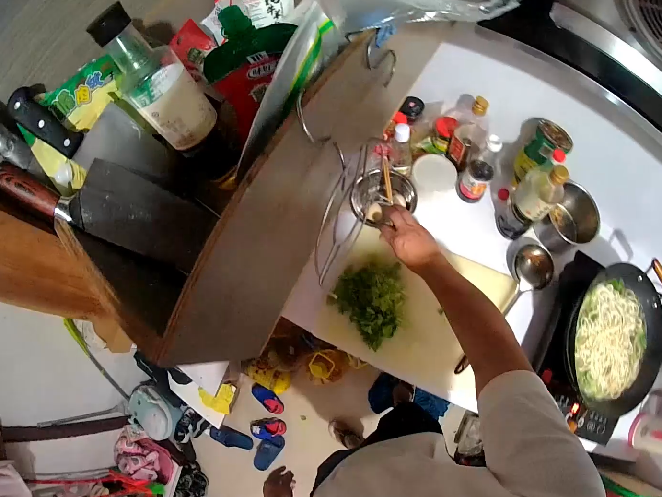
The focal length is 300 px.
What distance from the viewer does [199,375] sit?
1068 millimetres

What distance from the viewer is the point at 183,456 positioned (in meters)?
1.226

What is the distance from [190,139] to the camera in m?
0.254

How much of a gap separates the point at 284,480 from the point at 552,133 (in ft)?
3.242

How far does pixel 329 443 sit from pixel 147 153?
1397mm

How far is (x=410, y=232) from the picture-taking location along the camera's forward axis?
0.547m

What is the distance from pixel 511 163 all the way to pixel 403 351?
0.553 metres

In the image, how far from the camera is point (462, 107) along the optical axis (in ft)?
1.938

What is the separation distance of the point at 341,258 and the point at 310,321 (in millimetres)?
164

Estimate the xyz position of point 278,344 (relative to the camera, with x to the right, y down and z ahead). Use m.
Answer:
(-0.215, 0.379, 1.123)

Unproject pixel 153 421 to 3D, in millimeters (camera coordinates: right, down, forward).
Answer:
(-1038, 950, 1233)

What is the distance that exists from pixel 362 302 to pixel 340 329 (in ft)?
0.282

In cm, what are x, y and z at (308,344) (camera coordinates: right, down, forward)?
(-10.3, 41.8, 124.5)

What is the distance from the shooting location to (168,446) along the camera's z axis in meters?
1.235

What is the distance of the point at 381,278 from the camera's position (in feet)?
2.058

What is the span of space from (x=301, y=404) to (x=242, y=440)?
0.456 m

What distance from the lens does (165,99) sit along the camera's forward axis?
0.663ft

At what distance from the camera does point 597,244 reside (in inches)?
21.61
